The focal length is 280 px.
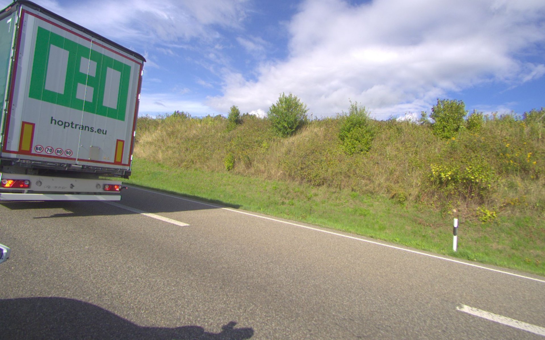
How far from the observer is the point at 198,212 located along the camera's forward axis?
9478 mm

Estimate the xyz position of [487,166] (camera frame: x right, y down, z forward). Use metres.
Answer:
(10.41, -0.53, 13.62)

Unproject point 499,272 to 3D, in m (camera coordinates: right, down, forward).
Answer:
(5.27, 2.12, 6.54)

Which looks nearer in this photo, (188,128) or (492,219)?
(492,219)

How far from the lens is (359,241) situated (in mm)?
8089

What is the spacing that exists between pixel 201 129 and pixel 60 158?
23.5 metres

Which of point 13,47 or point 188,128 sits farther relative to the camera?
point 188,128

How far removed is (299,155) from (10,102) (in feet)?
48.5

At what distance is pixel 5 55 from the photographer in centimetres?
511

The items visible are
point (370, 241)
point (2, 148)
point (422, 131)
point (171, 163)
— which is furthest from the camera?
point (171, 163)

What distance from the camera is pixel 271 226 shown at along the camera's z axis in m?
8.54

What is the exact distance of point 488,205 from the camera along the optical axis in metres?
12.4

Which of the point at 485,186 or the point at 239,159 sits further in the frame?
the point at 239,159

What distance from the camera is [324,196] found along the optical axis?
15134 millimetres

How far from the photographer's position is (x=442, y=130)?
58.4ft

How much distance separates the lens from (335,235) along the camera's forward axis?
833 centimetres

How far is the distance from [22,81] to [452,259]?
1023cm

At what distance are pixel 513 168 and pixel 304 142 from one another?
11.9m

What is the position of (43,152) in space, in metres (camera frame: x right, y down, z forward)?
(-4.74, -0.50, 5.77)

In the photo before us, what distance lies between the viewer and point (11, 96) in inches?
200

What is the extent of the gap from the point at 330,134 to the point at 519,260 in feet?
43.6

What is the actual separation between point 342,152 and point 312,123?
286 inches

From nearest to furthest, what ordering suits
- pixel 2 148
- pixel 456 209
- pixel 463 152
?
pixel 2 148, pixel 456 209, pixel 463 152
